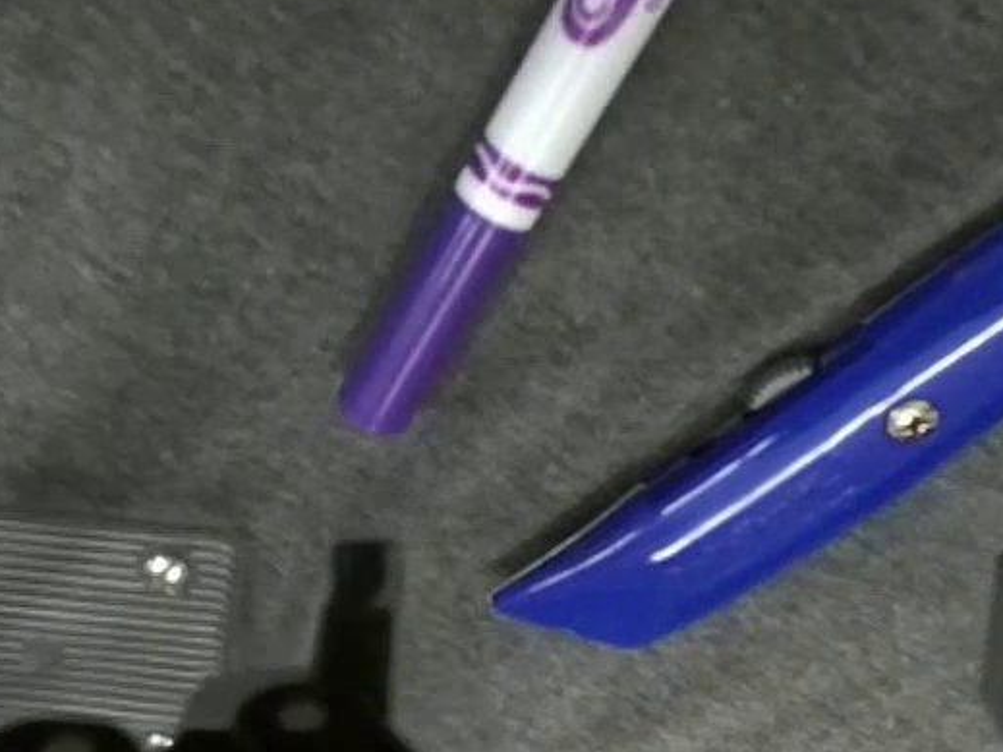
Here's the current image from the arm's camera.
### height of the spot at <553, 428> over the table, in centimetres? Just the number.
0.0

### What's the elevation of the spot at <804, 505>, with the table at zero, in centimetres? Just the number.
1.6

